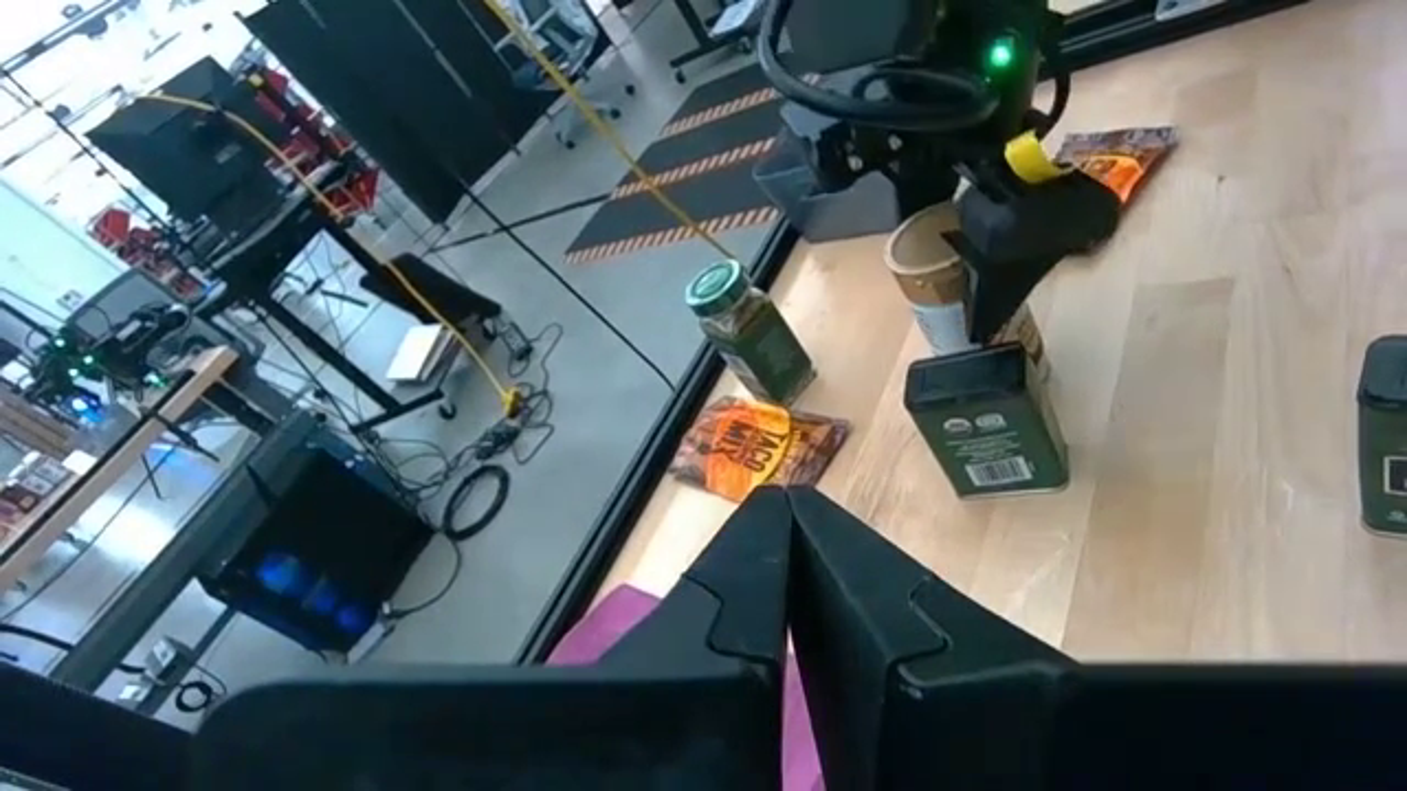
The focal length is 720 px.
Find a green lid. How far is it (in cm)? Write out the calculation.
Pixel: (719, 284)
Opposite edges: (694, 311), (740, 264)
Size in pixels = √((740 - 694)² + (311 - 264)²) = 66 px
True size ≈ 4.5 cm
Depth = focal length × true size / size in pixels = 720 × 4.5 / 66 = 49.1 cm
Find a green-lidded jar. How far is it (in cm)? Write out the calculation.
Pixel: (750, 332)
Opposite edges: (704, 269), (794, 396)
Size in pixels = √((794 - 704)² + (396 - 269)²) = 156 px
True size ≈ 11.3 cm
Depth = focal length × true size / size in pixels = 720 × 11.3 / 156 = 52.2 cm
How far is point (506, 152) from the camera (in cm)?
551.1
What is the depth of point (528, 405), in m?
2.77
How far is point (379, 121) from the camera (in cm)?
485.4
